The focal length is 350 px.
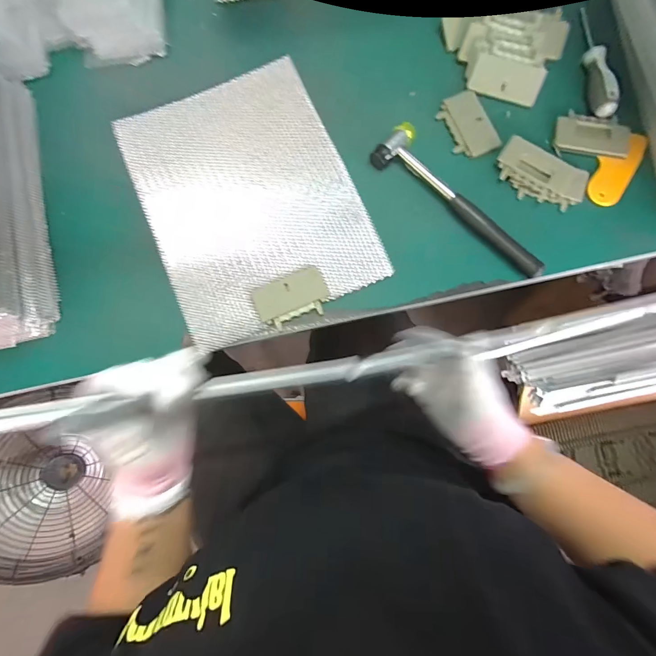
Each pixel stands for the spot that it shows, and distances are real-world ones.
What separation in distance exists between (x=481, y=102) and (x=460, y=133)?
2.04 inches

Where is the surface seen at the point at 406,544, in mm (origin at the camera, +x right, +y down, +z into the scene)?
(82, 227, 376)

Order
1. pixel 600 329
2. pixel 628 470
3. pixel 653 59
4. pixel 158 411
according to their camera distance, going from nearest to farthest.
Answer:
pixel 158 411, pixel 653 59, pixel 600 329, pixel 628 470

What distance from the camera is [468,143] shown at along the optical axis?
1.467 ft

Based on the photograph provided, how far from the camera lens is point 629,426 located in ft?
2.766

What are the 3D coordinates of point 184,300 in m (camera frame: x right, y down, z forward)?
(-0.172, -0.033, 0.415)

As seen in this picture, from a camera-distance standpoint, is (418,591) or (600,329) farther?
(600,329)

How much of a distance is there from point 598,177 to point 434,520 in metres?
0.447

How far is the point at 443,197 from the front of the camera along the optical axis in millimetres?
435

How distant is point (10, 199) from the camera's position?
0.398 metres

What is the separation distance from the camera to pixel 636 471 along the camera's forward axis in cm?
82.0

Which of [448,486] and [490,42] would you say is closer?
[448,486]

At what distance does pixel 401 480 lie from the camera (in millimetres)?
408

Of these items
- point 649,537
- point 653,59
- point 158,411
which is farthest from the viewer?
point 653,59

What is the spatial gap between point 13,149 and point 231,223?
0.276 m

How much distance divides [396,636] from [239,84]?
2.151 ft

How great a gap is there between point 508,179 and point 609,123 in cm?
15.2

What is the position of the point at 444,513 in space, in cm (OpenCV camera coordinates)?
(11.8, 18.9, 36.6)

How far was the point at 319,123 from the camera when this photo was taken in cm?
45.2

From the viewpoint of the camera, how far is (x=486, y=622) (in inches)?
12.15

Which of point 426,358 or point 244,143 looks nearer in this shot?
point 426,358

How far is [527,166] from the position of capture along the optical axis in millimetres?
429

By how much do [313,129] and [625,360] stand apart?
600 millimetres
